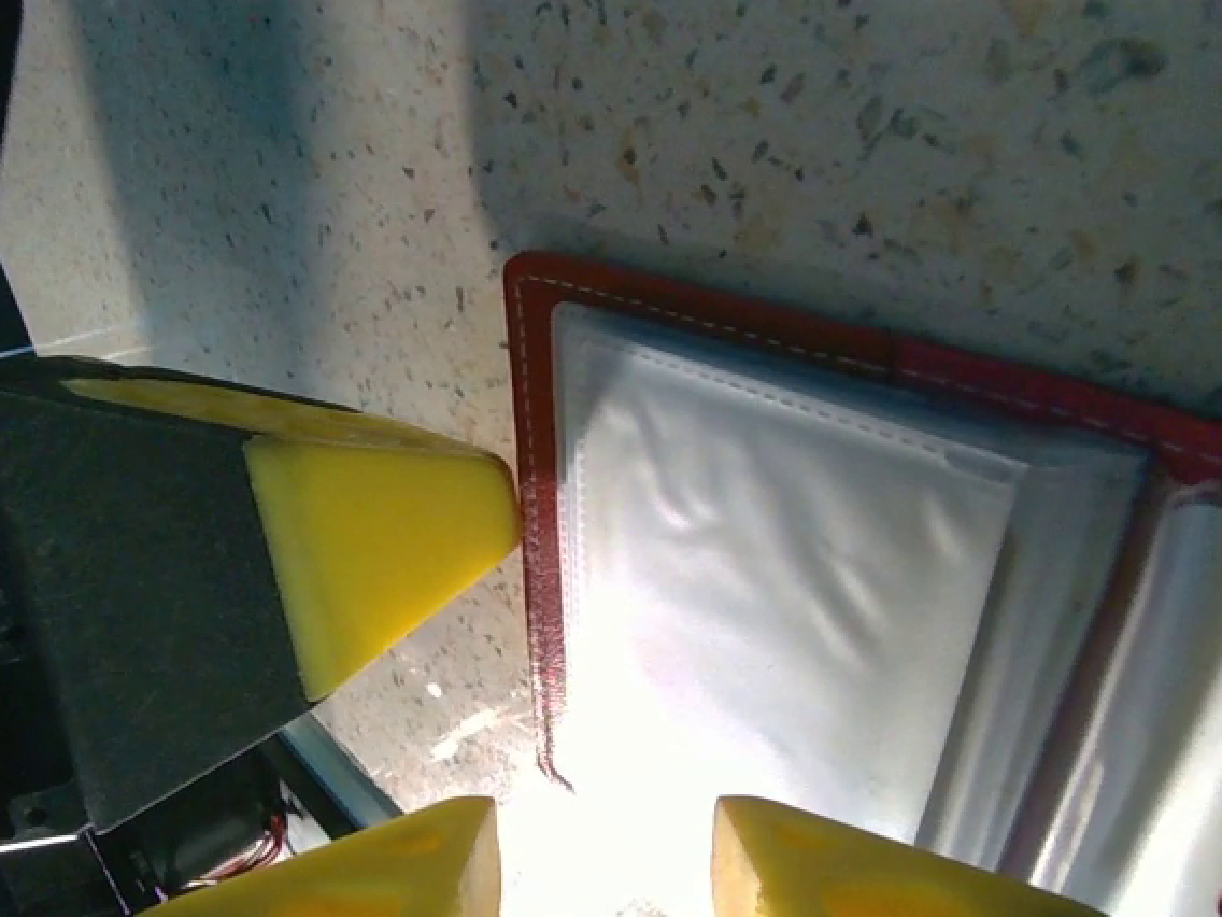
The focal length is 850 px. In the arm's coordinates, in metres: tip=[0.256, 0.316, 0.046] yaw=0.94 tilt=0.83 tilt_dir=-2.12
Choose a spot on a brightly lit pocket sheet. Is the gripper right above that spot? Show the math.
Brightly lit pocket sheet: at (762, 582)
Where the gripper would land: (741, 734)
Offset right in the picture ≈ 0.001 m
Offset up in the picture ≈ 0.024 m
Picture right, in the arm's axes = (cos(yaw), sin(yaw)) = (cos(0.94), sin(0.94)) = (0.590, 0.808)
Picture up, in the arm's axes = (-sin(yaw), cos(yaw)) = (-0.808, 0.590)
Move = offset right × picture right + offset up × picture up = 0.001 × (0.590, 0.808) + 0.024 × (-0.808, 0.590) = (-0.019, 0.015) m
Goal = tip + move = (0.256, 0.316) + (-0.019, 0.015) = (0.237, 0.331) m
Distance to move = √((-0.019)² + 0.015²) = 0.024 m
Lined up (within 0.02 m)? 0.024 ≥ 0.02, so no
